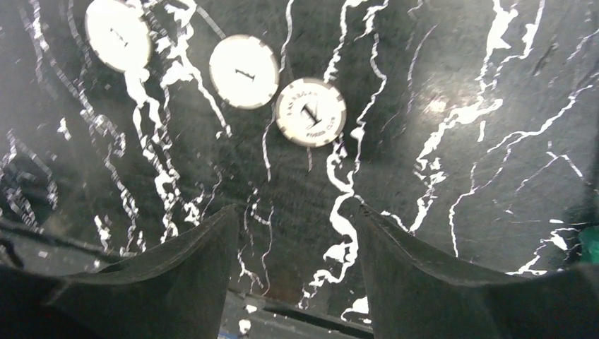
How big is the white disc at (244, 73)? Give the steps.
Physical size ≈ 3.9 cm
Edge pixels: (244, 35), (244, 108)
Size in pixels = 108 − 35 = 73 px
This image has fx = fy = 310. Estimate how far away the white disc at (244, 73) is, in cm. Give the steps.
Distance from the camera = focal length × physical size / size in pixels = 310 × 3.9 / 73 = 16.6 cm
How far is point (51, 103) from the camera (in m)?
0.21
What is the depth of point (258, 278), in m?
0.27
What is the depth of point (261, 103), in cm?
17.6
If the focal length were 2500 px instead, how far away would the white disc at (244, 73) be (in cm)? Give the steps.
Distance from the camera = focal length × physical size / size in pixels = 2500 × 3.9 / 73 = 133.6 cm
